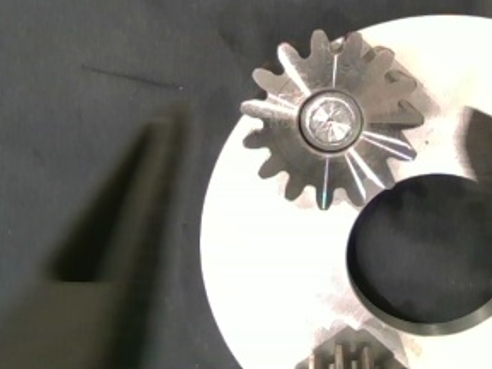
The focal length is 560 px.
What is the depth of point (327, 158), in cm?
13.4
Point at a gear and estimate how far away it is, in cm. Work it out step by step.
Pixel: (335, 113)
Edge pixels: (262, 125), (416, 111)
Size in the image = √((416 - 262)² + (125 - 111)²) = 155 px
Real size ≈ 3.8 cm
Distance = focal length · real size / size in the image = 560 · 3.8 / 155 = 13.7 cm
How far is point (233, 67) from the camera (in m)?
0.160
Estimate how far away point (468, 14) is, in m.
0.152
